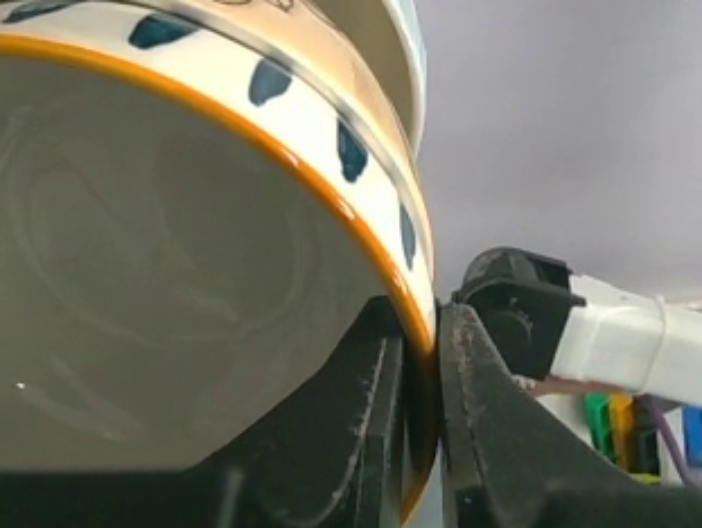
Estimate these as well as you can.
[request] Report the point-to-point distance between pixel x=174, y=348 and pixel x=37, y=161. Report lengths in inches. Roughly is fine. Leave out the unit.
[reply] 2
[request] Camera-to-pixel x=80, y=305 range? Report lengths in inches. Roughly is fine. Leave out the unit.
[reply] 7
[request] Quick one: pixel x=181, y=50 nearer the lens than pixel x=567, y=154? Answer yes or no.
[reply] yes
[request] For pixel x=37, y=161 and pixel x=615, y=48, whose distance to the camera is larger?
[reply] pixel x=615, y=48
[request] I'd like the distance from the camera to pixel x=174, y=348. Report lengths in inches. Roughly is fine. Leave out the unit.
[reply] 7
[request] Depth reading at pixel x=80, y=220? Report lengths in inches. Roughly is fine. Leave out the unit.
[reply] 7
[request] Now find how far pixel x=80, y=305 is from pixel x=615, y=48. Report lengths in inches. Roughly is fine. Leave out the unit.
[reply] 26
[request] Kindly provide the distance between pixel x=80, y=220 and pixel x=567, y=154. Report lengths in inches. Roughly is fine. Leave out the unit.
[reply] 28
